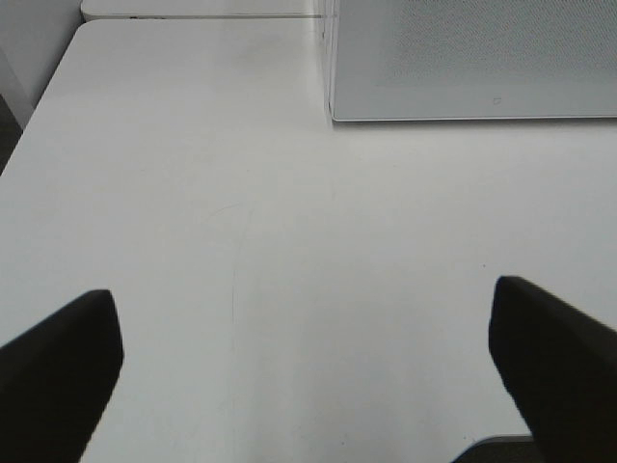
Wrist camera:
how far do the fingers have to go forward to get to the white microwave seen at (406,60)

396 millimeters

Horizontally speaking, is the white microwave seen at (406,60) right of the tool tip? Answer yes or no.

yes

